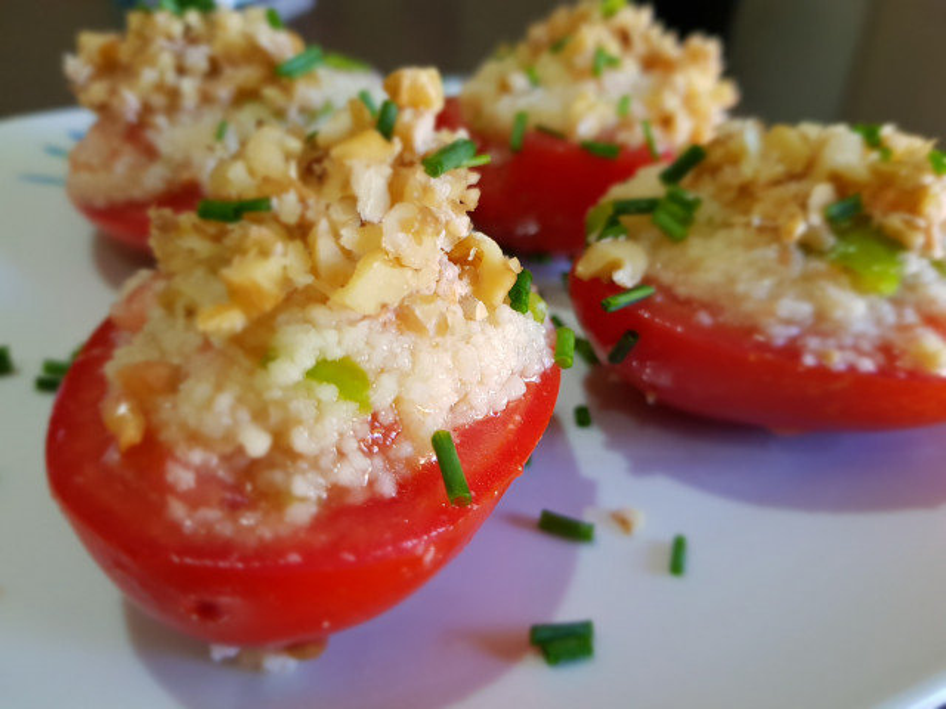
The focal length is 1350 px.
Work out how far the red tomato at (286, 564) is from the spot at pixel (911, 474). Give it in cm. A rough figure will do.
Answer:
~9 cm
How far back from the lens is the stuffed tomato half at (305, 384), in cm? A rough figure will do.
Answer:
Close to 14 cm.
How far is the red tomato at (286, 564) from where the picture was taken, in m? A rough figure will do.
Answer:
Maybe 0.13 m.
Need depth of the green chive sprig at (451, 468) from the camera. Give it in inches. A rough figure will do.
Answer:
Estimated at 5 in.
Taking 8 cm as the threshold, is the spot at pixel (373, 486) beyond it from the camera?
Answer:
Yes.
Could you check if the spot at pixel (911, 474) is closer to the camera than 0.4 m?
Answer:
Yes.
